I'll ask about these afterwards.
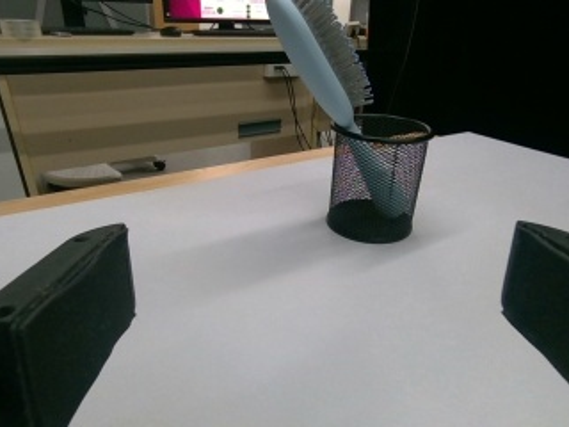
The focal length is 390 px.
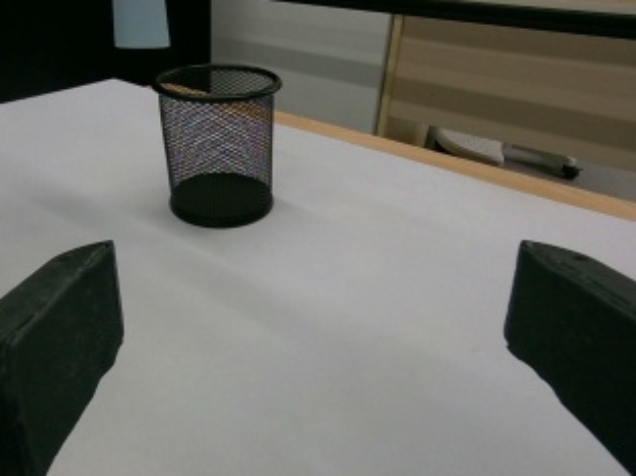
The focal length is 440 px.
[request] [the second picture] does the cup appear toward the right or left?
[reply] left
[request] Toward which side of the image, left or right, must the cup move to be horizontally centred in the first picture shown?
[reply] left
